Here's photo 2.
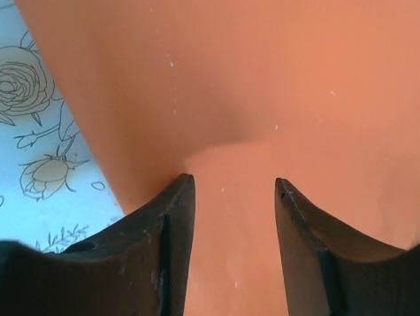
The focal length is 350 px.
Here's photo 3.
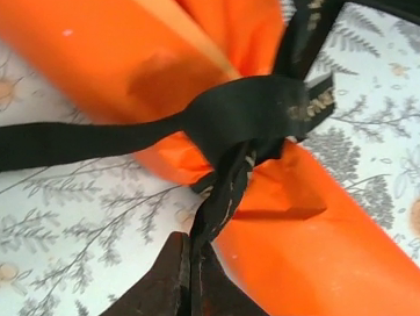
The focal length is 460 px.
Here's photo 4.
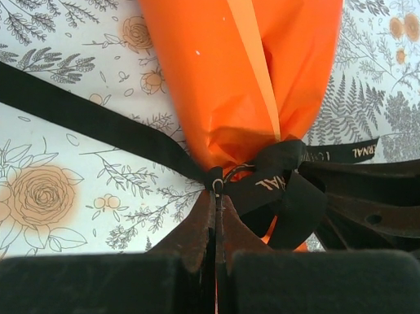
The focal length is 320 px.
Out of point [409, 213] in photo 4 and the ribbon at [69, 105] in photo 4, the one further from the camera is the ribbon at [69, 105] in photo 4.
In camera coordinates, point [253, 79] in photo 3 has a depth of 19 cm.
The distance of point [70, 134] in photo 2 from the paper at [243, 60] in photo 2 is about 9 cm.
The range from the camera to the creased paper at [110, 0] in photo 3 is 22 cm.
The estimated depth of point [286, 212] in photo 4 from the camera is 20 cm.
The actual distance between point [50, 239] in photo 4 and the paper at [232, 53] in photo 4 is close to 18 cm.
